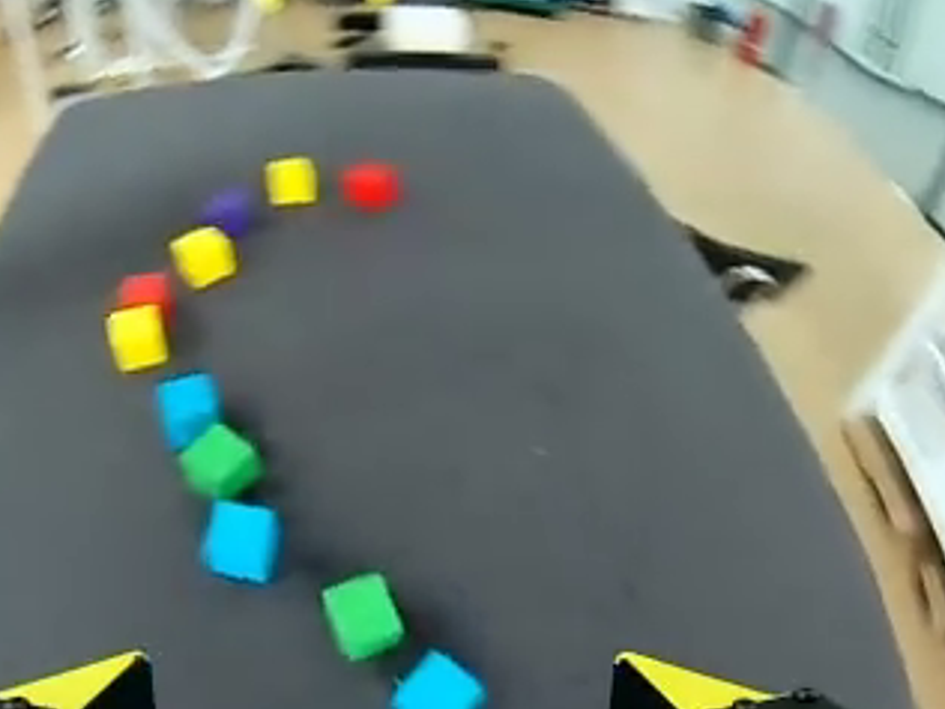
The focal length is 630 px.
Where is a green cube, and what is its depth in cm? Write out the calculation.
Pixel: (363, 614)
Opposite edges: (349, 579), (376, 652)
Size in the image = sqrt((376 - 349)^2 + (652 - 579)^2) = 78 px
True size ≈ 3.8 cm
Distance from the camera = focal length * true size / size in the image = 630 * 3.8 / 78 = 30.7 cm
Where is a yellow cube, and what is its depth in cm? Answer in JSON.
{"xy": [201, 252], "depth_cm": 44.9}
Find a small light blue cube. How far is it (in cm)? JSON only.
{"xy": [189, 402], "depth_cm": 36.1}
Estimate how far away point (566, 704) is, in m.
0.30
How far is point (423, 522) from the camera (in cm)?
36.2
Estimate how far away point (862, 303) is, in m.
1.85
